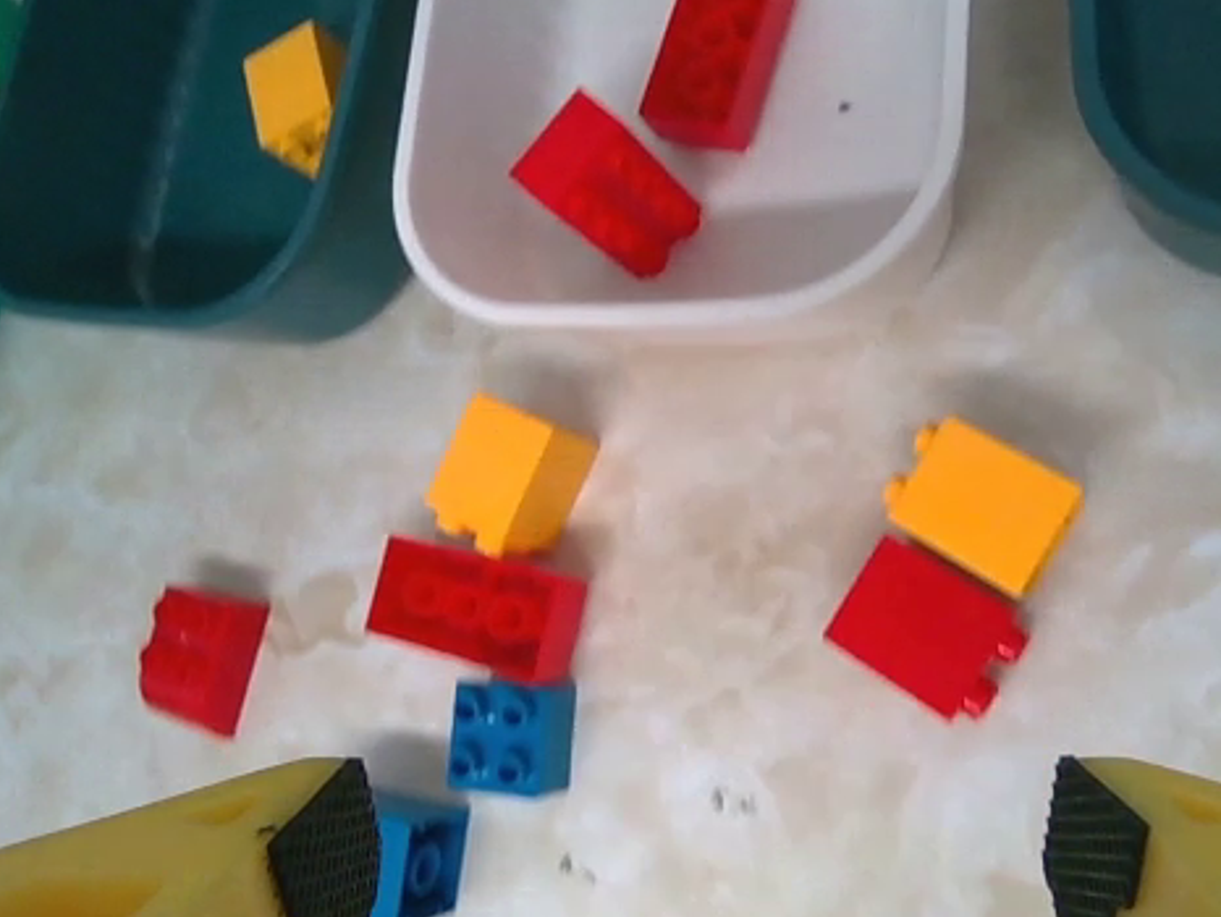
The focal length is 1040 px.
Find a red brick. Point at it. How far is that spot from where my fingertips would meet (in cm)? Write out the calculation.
Where the fingertips would meet: pixel (714, 809), depth ≈ 9.3 cm
Red brick: pixel (926, 624), depth ≈ 25.7 cm
Ahead = object depth - fingertip depth = 25.7 - 9.3 = 16.4 cm
Right of the fingertips ≈ 5.4 cm
Down from the fingertips ≈ 1.6 cm
Distance = sqrt(ahead^2 + right^2 + down^2) = sqrt(16.4^2 + 5.4^2 + 1.6^2) = 17.3 cm
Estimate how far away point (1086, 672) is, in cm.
27.1
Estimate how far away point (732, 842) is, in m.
0.293
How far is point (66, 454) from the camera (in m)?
0.417
